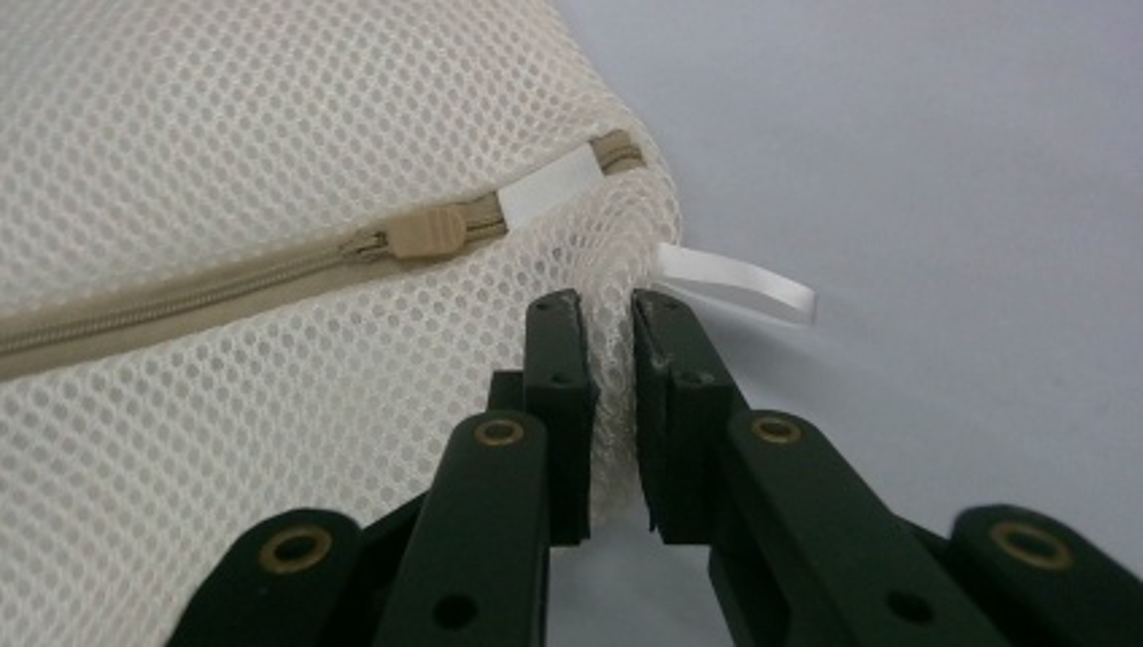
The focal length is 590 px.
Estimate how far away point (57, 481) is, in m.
0.12
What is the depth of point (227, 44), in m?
0.15
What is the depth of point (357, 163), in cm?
13.6
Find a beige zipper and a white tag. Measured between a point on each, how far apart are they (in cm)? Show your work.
Beige zipper: at (93, 330), depth ≈ 12.6 cm
White tag: at (570, 176), depth ≈ 13.0 cm
Difference in the image plane ≈ 10.9 cm
Depth difference = 13.0 - 12.6 = 0.4 cm
Total distance = √(difference in the image plane² + depth difference²) = √(10.9² + 0.4²) = 10.9 cm
